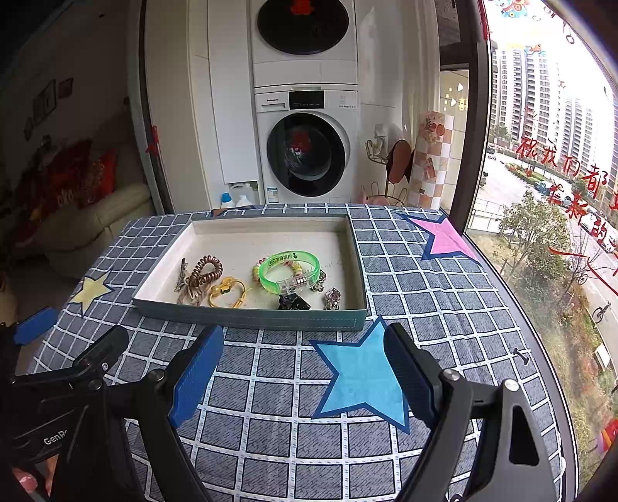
Given point x=363, y=373 and point x=258, y=66, the farther one from the lens is point x=258, y=66.
Point x=307, y=406 has a depth from the camera of 7.3 inches.
Of point x=299, y=90 and point x=345, y=392, the one nearer the lens is point x=345, y=392.
Of point x=357, y=161 and point x=312, y=144, the one with the larger depth is point x=357, y=161.
